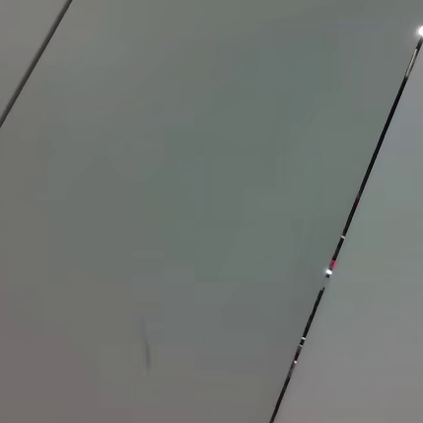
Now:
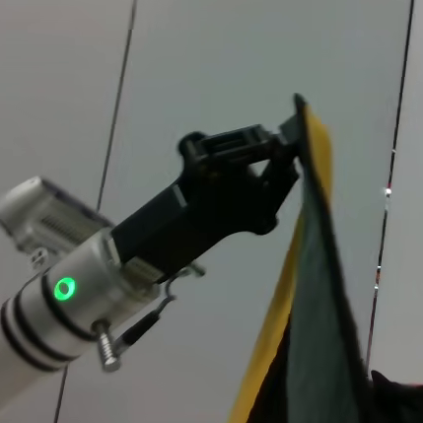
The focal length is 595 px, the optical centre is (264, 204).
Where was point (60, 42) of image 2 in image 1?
out of view
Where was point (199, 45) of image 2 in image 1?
[89, 169]
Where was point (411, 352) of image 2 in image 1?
out of view
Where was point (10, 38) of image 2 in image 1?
out of view
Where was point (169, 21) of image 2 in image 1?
[57, 129]
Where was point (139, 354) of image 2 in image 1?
out of view
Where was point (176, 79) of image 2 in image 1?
[44, 206]
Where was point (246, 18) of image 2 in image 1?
[164, 148]
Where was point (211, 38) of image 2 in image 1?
[108, 164]
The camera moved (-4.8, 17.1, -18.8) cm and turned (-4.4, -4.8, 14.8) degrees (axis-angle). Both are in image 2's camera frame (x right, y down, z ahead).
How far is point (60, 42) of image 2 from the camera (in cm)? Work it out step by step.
Match in image 1: out of view, so can't triangulate
Depth ≈ 75.3 cm
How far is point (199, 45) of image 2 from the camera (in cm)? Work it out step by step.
Match in image 1: (89, 169)
Lens distortion: small
With the camera's turn undone = (89, 169) rotated by (4.4, 4.8, -14.8) degrees = (132, 164)
Shift in y = 164 - 45 = 119 px
Pixels from centre = 164 - 204 = -40 px
Depth = (focal length × move down - pixels from centre × move ahead) / shift = (595 × 17.1 - (-40) × (-18.8)) / 119 = (10174.5 - 752) / 119 = 9422.5 / 119 = 79.2 cm
